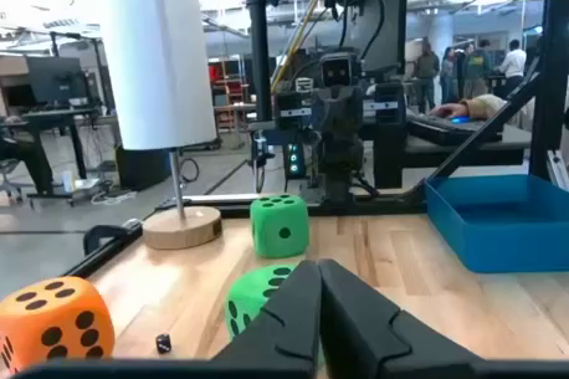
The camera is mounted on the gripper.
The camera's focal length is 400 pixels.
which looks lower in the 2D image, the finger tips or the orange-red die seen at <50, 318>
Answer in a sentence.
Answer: The orange-red die seen at <50, 318> is lower in the 2D image.
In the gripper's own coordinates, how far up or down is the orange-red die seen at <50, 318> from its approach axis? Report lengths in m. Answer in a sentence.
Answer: The up/down move of the end effector in its own frame that lines it up with the orange-red die seen at <50, 318> is 0.154 m down.
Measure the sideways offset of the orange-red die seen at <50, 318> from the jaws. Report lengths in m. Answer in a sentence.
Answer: The left/right displacement of the orange-red die seen at <50, 318> relative to the tool tip is 0.210 m to the left.
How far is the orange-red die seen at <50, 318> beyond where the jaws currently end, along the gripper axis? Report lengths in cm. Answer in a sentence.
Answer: Counting only the direction the gripper points, the orange-red die seen at <50, 318> is ahead of the jaw tips by 19.1 cm.
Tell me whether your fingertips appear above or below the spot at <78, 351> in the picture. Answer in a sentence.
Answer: In the picture, the fingertips are above the spot at <78, 351>.
